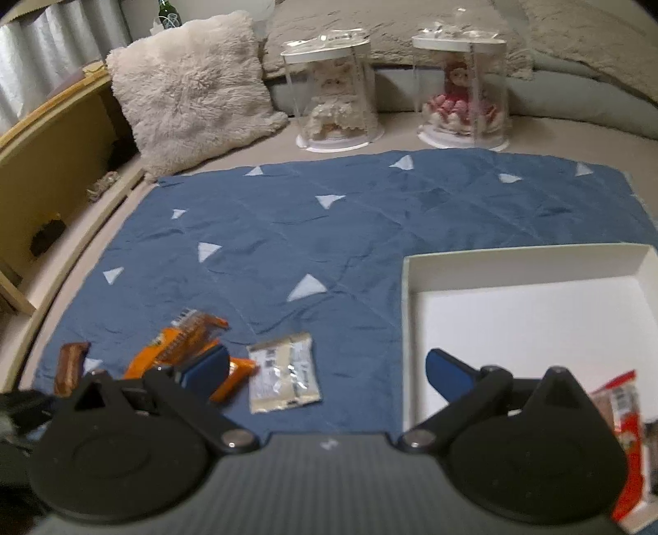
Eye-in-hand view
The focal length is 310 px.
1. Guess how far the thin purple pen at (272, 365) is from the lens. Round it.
There isn't a thin purple pen in this view.
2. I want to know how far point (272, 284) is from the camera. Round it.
~35 centimetres
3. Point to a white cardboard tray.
(523, 264)
